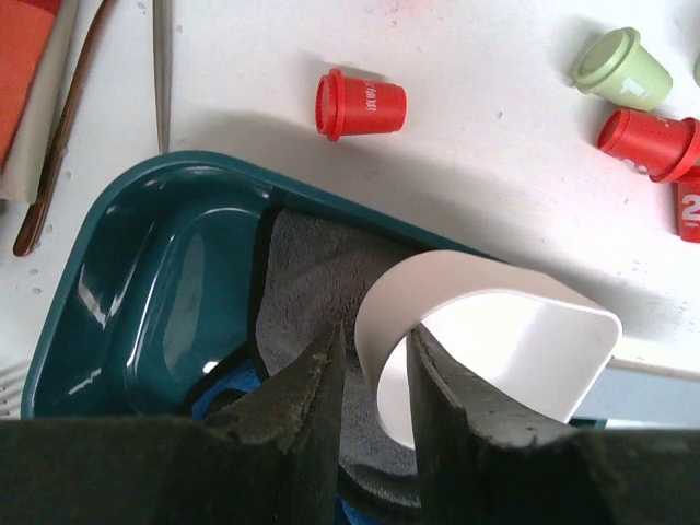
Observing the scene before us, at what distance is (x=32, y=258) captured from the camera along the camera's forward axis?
0.784ft

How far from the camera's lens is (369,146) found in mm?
246

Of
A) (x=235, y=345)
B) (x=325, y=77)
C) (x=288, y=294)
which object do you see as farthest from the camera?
(x=235, y=345)

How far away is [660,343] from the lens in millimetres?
263

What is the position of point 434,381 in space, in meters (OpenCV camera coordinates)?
(0.017, 0.023, 0.086)

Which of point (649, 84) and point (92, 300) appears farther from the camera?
point (649, 84)

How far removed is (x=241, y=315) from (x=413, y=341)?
15.2 cm

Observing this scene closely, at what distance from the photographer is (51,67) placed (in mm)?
217

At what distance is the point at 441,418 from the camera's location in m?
0.080

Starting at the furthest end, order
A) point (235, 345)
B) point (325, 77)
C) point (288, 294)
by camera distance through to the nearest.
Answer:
point (235, 345) → point (325, 77) → point (288, 294)

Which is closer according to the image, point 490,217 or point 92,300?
point 92,300

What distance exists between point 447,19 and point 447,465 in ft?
0.812

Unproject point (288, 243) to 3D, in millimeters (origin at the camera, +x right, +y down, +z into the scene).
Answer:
(-30, -10, 204)

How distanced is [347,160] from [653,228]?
19.1cm

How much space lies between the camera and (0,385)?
241mm

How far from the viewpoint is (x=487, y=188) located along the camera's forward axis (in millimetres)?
251

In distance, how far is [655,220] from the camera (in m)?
0.258

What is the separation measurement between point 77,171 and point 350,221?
0.163m

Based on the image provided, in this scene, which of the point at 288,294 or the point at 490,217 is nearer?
the point at 288,294

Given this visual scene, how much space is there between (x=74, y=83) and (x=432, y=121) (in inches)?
7.82

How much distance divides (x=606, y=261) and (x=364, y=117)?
0.170 metres

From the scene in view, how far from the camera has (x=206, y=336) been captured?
0.796 feet

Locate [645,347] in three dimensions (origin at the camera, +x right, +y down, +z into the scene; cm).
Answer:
(18.3, 5.1, 26.2)
